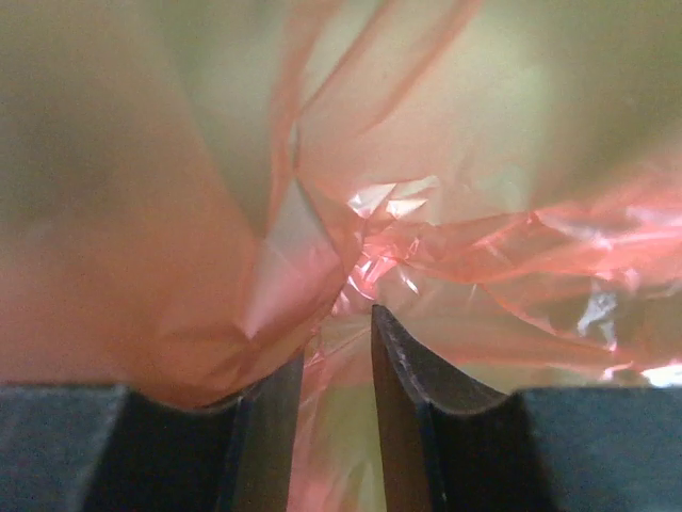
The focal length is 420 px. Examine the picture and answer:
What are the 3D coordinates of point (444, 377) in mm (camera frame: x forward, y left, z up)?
(85, -21, -24)

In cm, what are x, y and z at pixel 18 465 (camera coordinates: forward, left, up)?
(3.0, 2.4, -1.5)

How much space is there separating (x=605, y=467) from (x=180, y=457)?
0.139 feet

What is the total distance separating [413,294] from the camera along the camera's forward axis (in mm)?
153

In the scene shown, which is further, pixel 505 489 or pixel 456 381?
pixel 456 381

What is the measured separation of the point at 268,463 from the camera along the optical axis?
8.3 centimetres

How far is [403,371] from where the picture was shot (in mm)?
88

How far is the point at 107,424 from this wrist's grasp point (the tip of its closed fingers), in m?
0.117

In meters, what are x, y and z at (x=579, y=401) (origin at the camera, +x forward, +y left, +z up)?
(0.033, -0.019, -0.011)

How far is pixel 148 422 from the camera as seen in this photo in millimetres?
40

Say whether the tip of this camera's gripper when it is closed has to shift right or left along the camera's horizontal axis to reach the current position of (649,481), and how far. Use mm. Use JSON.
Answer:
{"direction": "right", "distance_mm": 23}

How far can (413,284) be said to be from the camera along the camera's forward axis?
153 mm

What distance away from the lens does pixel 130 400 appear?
0.037m

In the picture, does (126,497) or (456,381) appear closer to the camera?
(126,497)

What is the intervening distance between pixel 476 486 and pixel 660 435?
0.076 feet

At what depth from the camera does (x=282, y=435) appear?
0.334ft

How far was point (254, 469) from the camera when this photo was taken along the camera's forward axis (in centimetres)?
7.0

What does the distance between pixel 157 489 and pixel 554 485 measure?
3.7cm

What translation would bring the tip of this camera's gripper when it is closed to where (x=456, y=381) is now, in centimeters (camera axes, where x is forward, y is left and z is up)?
(-6.7, -2.4, -0.5)

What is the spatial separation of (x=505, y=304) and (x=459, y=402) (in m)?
0.100

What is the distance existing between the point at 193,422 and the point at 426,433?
0.108 ft

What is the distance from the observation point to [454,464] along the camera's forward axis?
5.4 cm

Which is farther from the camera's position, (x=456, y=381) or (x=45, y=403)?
(x=456, y=381)
